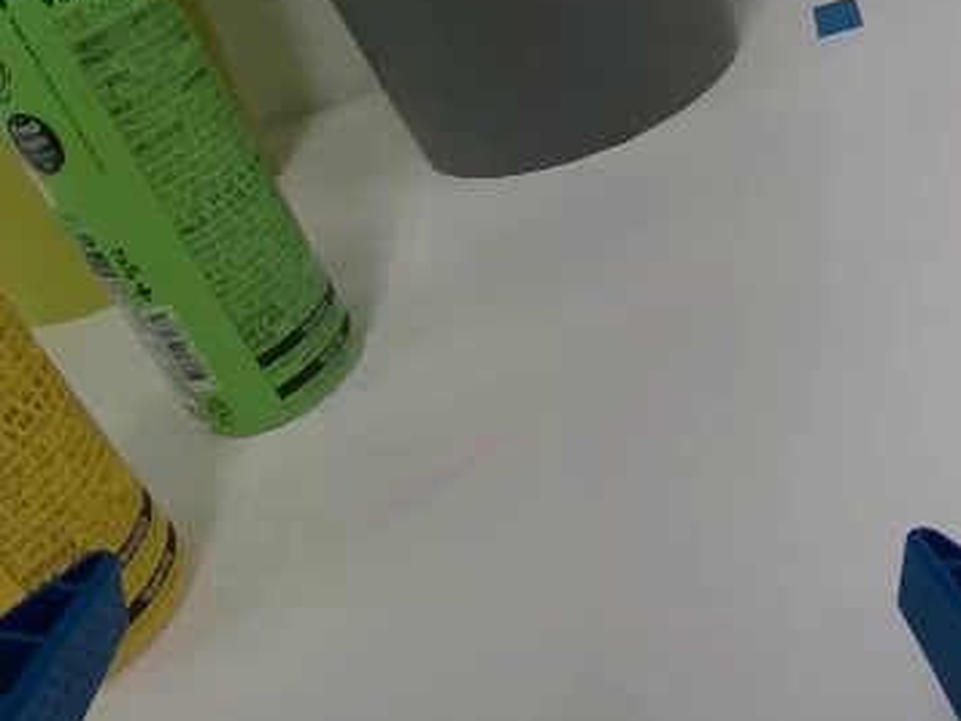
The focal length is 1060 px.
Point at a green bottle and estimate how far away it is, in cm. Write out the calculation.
Pixel: (66, 31)
Edge pixels: (23, 153), (200, 44)
Apparent span = √((200 - 23)² + (153 - 44)²) = 208 px
Actual span ≈ 5.9 cm
Depth = focal length · actual span / apparent span = 1060 · 5.9 / 208 = 30.1 cm
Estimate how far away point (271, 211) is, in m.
0.335
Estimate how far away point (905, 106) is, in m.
0.372
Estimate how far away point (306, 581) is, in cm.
28.0
